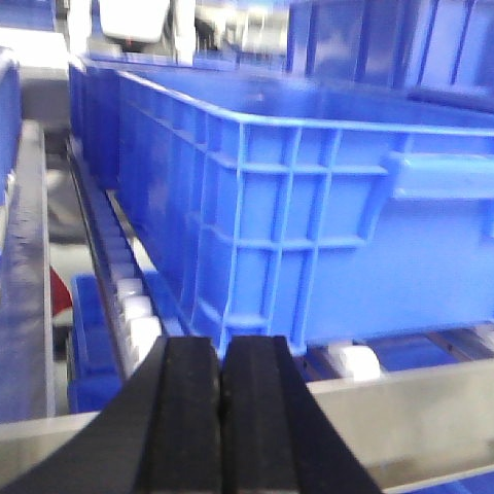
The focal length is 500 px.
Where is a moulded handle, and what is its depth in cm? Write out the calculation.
Location: (423, 175)
Edge pixels: (454, 154), (454, 199)
Size in the image = 199 - 154 = 45 px
True size ~ 2.9 cm
Distance = focal length * true size / size in the image = 500 * 2.9 / 45 = 32.2 cm
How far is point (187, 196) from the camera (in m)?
0.37
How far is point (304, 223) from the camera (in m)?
0.32
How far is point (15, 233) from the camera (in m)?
0.48
